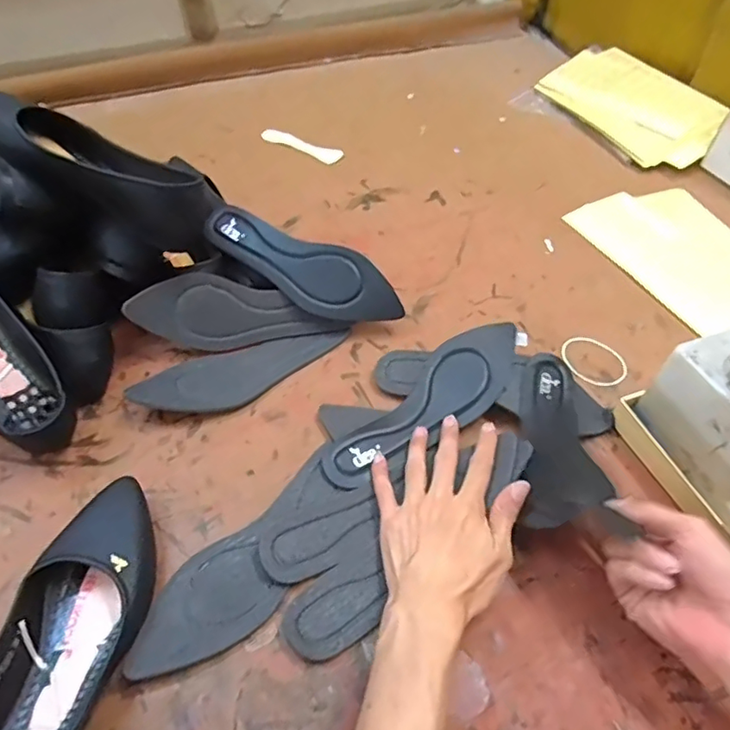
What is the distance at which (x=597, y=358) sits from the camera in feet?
2.045

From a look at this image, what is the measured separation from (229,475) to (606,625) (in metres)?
0.342

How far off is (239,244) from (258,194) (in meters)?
0.215

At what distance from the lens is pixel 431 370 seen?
0.573 metres

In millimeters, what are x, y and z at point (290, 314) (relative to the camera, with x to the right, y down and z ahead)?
(-83, -56, 620)

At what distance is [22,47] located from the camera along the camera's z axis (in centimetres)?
92.4

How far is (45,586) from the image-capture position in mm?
431

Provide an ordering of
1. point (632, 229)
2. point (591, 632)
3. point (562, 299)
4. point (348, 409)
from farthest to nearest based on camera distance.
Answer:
point (632, 229), point (562, 299), point (348, 409), point (591, 632)

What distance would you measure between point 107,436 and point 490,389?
1.261 ft

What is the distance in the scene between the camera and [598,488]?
0.460m

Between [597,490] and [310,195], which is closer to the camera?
[597,490]

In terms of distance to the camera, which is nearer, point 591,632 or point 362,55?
point 591,632

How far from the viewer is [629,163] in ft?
2.923

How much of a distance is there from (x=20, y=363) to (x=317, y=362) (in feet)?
0.945

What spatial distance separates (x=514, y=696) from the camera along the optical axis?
0.409 metres

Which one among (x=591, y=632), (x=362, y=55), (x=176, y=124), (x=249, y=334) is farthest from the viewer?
(x=362, y=55)

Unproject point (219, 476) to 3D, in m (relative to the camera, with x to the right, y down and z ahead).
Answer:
(-0.135, 0.104, 0.517)

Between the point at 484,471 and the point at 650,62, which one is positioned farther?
the point at 650,62

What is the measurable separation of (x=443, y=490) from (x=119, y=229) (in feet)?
1.320

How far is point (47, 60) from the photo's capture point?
37.35 inches

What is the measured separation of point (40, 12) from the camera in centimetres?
91.0

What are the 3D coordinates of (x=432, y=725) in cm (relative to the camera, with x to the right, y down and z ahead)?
(4.0, 21.3, 32.9)

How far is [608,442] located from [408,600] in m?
0.277
